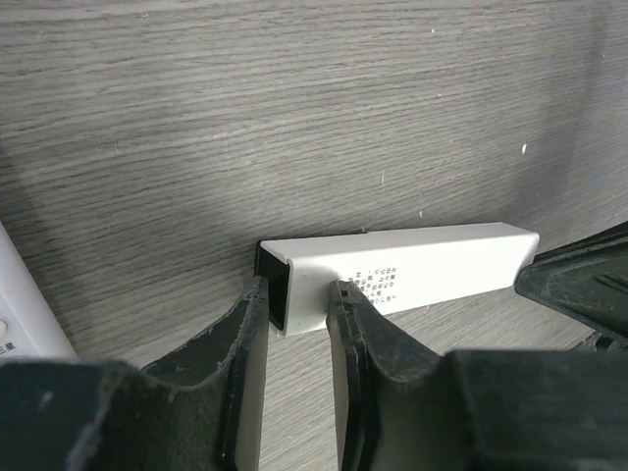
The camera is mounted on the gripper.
Can you tell how far pixel (470, 126) is from the camera?
A. 200mm
B. 342mm
A.
Can you tell how far pixel (236, 274) is from the camera?
A. 470mm
B. 270mm
C. 155mm
C.
Can you tell how far pixel (371, 200) is from the camera?
A. 180mm
B. 267mm
C. 395mm
D. 584mm
A.
Can you tell how far pixel (466, 225) is from the camera?
A. 215mm
B. 315mm
A.
